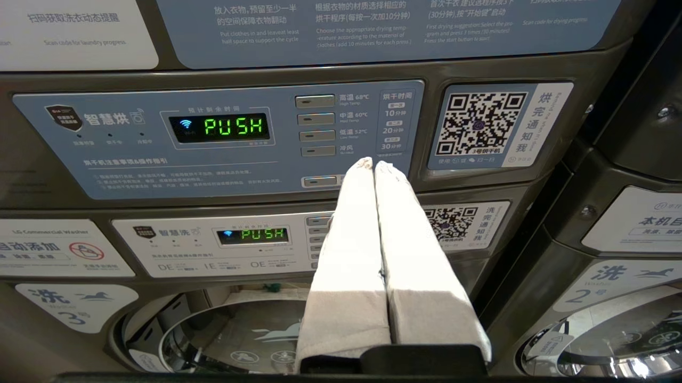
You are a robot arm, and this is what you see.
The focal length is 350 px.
A ruler laid along the green display reading PUSH would read about 6.9 cm.
The pale blue control panel and the green display reading PUSH sit about 6.0 cm from each other.
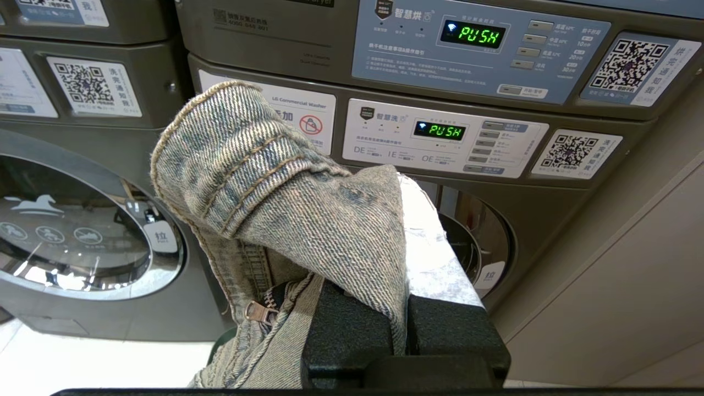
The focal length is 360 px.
A ruler laid along the washer control panel would read about 28.2 cm.
